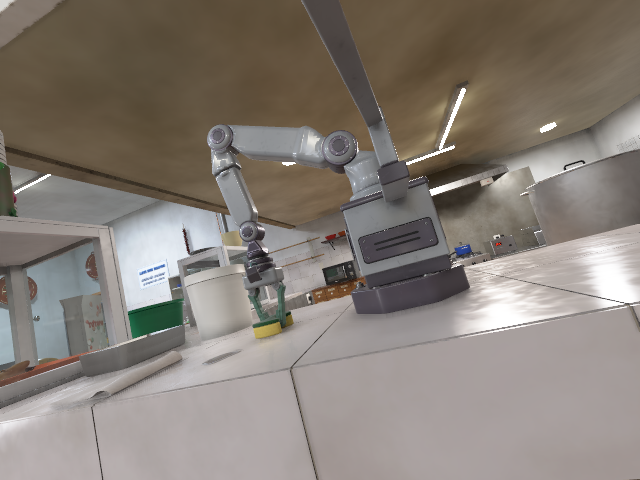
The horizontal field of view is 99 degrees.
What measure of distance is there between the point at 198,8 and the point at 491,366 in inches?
48.10

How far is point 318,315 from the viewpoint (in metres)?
0.68

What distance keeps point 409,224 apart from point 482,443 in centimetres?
31.3

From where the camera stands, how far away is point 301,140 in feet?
2.01

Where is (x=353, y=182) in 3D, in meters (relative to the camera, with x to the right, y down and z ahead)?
(0.072, -0.124, 0.586)

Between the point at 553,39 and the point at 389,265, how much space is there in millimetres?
2017

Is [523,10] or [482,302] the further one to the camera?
[523,10]

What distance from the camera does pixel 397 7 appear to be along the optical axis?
108.4 centimetres

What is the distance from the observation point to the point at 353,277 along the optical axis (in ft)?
12.41

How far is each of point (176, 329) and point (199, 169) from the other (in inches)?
54.66

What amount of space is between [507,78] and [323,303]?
203.7cm

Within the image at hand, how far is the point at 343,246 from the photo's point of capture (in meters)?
4.47

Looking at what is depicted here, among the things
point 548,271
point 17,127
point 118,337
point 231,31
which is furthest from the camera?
point 17,127

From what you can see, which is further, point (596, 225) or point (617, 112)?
point (617, 112)

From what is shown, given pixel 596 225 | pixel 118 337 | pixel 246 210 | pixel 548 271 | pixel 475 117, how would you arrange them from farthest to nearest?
1. pixel 475 117
2. pixel 596 225
3. pixel 118 337
4. pixel 246 210
5. pixel 548 271

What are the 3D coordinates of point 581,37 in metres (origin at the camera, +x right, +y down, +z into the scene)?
(1.558, -1.206, 1.612)

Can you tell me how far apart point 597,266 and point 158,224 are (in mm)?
6389

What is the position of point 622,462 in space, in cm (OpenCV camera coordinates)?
(25.9, 19.1, 23.2)

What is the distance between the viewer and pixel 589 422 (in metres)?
0.24

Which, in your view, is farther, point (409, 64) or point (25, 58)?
point (409, 64)

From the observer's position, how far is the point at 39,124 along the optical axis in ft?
3.84

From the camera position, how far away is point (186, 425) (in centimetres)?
35.5

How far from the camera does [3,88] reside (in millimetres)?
974
